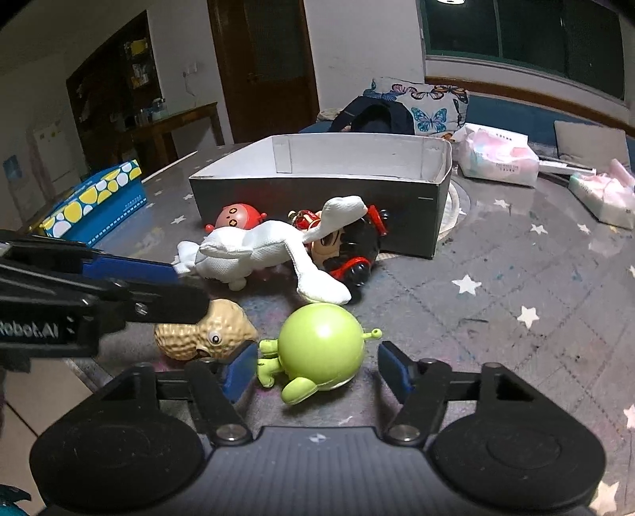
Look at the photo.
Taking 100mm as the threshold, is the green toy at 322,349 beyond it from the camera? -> Yes.
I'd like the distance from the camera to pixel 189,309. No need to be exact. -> 127mm.
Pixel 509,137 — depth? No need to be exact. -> 350mm.
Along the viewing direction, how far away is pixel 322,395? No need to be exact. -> 167mm.
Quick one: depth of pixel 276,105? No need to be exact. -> 2286mm.
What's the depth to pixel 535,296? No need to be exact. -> 197mm.
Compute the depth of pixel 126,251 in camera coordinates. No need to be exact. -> 356mm.
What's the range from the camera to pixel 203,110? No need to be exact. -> 2126mm.
